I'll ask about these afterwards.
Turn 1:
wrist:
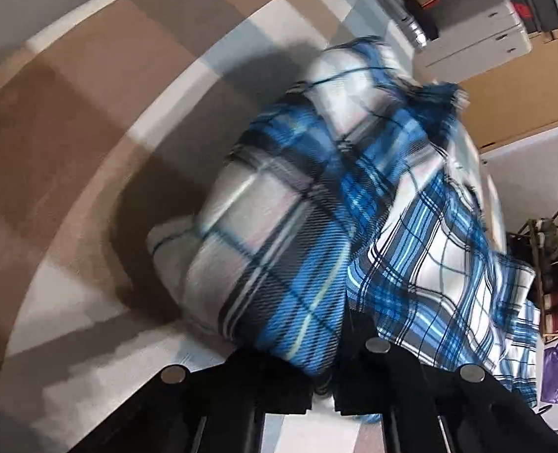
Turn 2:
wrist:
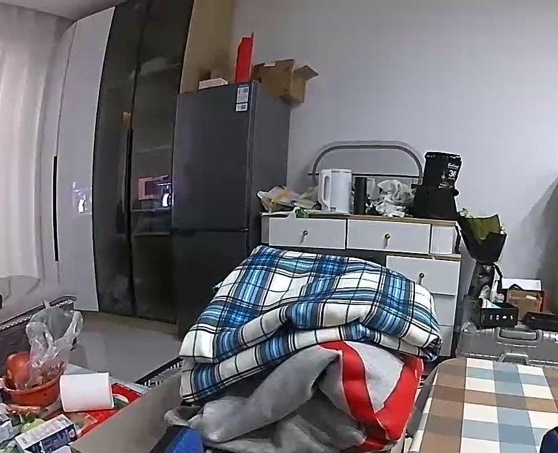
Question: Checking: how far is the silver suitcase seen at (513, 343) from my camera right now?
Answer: About 1175 mm.

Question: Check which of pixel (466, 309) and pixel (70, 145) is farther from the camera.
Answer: Pixel (70, 145).

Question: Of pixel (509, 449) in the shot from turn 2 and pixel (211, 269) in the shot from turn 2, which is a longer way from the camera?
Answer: Pixel (211, 269) in the shot from turn 2.

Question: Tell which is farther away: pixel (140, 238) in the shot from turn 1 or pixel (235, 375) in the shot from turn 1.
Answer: Pixel (140, 238) in the shot from turn 1.

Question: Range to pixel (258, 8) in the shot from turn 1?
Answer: About 197 mm.

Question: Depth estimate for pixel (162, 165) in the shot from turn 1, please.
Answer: About 133 mm.

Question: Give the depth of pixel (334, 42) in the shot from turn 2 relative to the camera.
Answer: About 2103 mm.

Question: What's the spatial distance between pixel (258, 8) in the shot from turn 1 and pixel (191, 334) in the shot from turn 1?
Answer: About 230 mm.

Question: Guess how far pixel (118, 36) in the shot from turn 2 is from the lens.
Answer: About 2097 mm.

